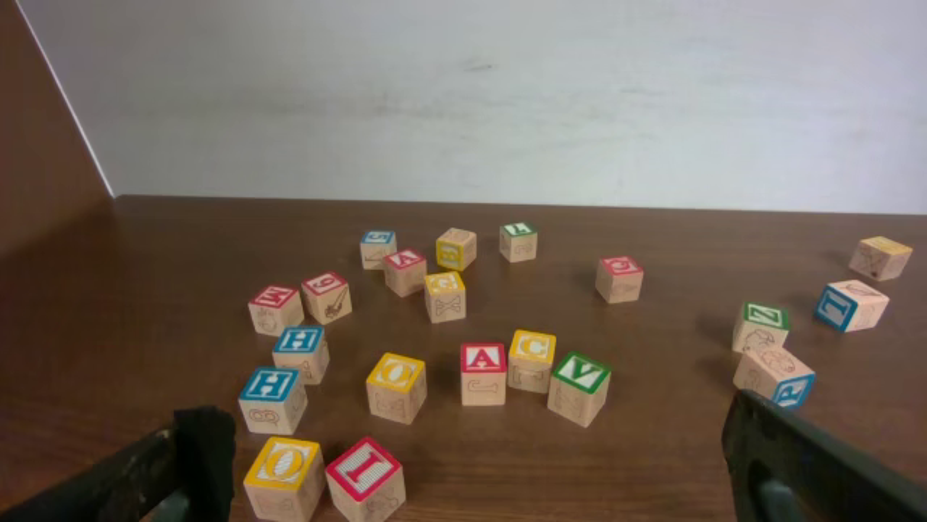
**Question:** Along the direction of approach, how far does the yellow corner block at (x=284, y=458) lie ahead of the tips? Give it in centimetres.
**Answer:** ~11.0 cm

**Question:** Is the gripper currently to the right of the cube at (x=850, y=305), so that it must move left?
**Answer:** No

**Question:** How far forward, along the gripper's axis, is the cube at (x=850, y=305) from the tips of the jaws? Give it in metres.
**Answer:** ~0.253 m

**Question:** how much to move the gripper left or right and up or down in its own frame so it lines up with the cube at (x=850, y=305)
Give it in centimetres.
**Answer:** Right: 31.3 cm; down: 12.5 cm

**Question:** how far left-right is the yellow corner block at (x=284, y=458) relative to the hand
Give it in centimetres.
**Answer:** Left: 9.7 cm

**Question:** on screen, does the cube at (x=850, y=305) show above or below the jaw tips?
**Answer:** Above

